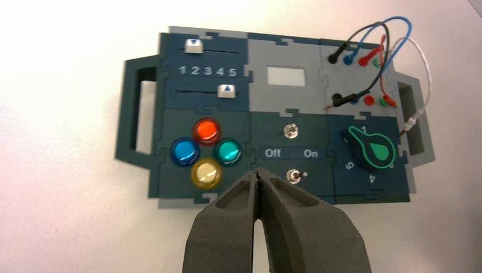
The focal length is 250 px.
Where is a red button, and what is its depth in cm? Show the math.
Pixel: (206, 129)
Endpoints: (192, 131), (220, 131)
Span in pixels = 220 - 192 = 28 px
Physical span ≈ 3.0 cm
Distance = focal length * physical span / span in pixels = 250 * 3.0 / 28 = 26.8 cm
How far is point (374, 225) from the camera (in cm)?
37.2
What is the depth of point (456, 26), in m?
0.495
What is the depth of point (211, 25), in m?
0.408
